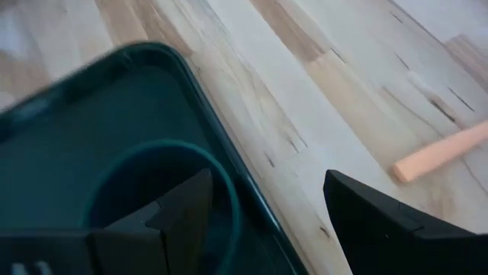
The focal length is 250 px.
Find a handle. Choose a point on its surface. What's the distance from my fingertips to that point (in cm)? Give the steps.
Where the fingertips would meet: pixel (272, 182), depth ≈ 10.9 cm
Handle: pixel (424, 160), depth ≈ 20.7 cm
Ahead = object depth - fingertip depth = 20.7 - 10.9 = 9.8 cm
Right of the fingertips ≈ 13.9 cm
Down from the fingertips ≈ -0.1 cm
Straight-line distance = √(ahead² + right² + down²) = √(9.8² + 13.9² + (-0.1)²) = 17.0 cm
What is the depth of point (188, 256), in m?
0.078
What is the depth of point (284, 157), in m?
0.238
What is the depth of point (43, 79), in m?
0.316
